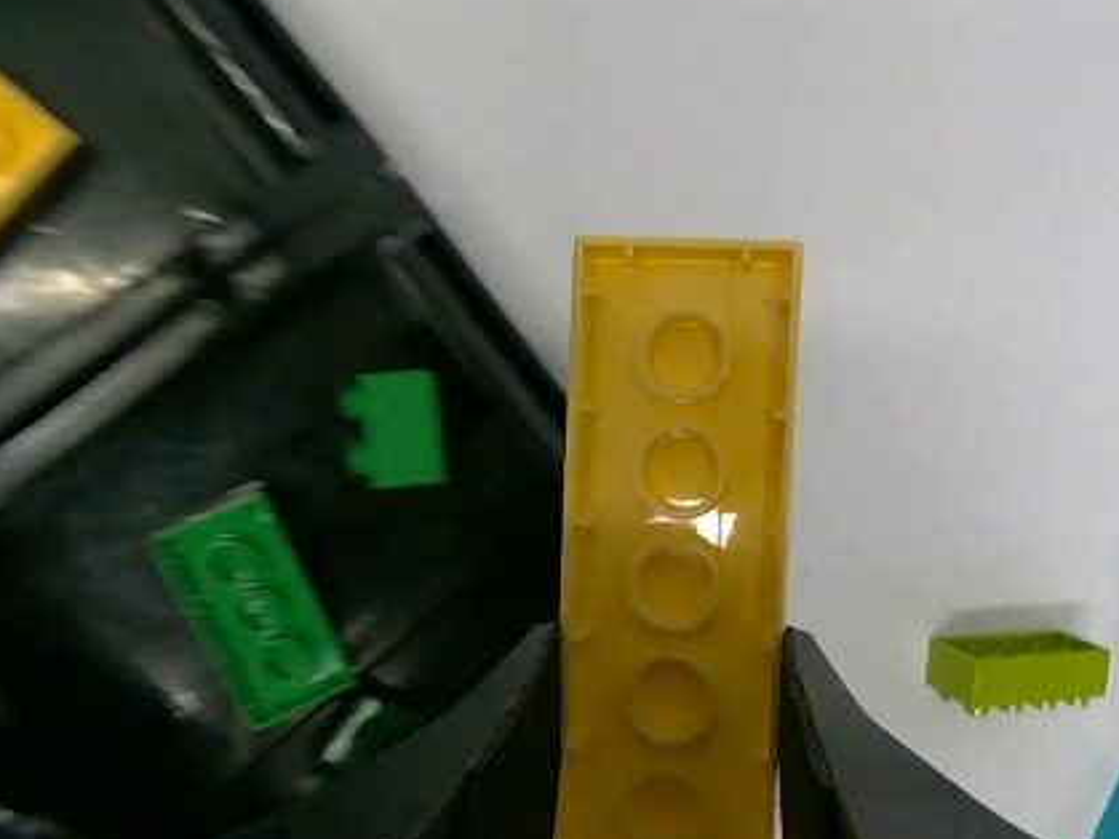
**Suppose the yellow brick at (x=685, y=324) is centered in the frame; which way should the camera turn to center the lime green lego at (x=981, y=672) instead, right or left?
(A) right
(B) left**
A

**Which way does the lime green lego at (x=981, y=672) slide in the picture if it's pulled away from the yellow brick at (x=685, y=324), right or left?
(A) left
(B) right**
B

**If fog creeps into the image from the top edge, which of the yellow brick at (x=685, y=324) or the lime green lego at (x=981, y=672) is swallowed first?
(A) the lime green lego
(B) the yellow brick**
B

